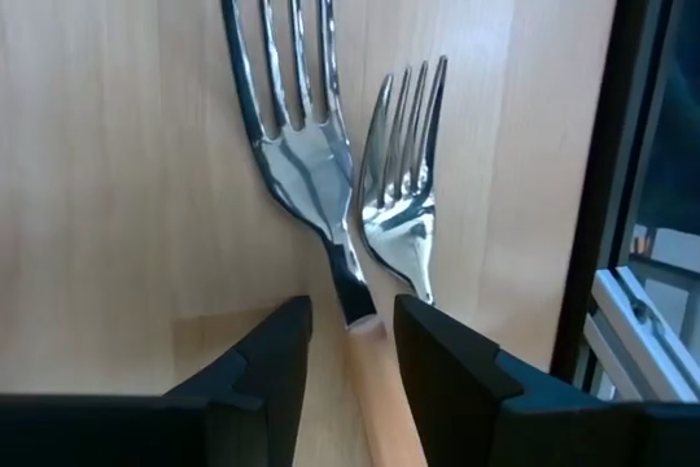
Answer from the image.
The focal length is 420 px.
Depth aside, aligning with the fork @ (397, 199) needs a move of 1.2 centimeters to the right and 2.9 centimeters up.
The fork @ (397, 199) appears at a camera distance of 10.4 centimeters.
